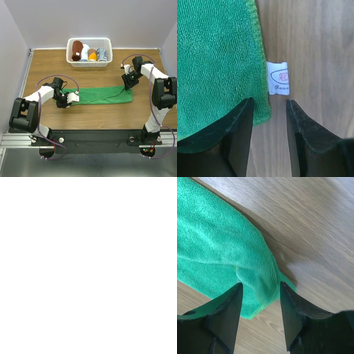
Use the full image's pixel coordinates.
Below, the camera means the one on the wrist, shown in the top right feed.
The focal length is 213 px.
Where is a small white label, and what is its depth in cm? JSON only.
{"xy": [278, 77], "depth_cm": 14.8}
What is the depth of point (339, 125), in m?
0.166
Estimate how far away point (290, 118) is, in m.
0.108
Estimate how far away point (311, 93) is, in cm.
15.4
